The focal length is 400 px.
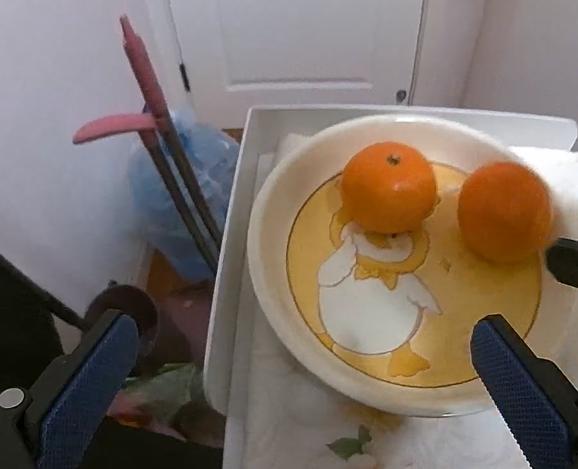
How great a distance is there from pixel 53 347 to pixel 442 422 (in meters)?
0.471

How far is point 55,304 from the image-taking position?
39.4cm

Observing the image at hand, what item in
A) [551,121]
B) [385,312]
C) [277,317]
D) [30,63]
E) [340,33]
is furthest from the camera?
[340,33]

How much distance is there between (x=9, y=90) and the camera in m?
0.510

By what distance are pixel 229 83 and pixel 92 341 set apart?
1.267m

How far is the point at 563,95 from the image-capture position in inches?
24.66

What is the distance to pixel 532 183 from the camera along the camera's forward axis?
19.7 cm

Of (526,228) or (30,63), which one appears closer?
(526,228)

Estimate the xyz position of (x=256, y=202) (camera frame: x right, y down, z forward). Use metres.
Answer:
(-0.018, -0.018, 0.221)

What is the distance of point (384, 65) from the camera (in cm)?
114.2

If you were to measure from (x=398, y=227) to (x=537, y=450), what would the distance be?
0.165 metres

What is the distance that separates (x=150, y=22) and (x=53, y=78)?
1.668 feet

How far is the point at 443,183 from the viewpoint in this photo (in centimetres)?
25.9

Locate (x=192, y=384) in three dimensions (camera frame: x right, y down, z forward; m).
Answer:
(-0.168, 0.262, 0.639)

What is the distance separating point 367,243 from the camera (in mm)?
236

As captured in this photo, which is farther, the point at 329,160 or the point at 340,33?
the point at 340,33

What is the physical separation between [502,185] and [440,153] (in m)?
0.075

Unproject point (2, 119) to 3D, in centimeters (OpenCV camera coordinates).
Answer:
(-47.7, -17.7, 50.6)

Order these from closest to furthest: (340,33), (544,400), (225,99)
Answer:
(544,400) < (340,33) < (225,99)

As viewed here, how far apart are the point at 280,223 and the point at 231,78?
1.118 m

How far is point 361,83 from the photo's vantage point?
1.211 meters

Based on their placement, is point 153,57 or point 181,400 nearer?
point 181,400

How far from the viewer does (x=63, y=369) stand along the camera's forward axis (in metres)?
0.076
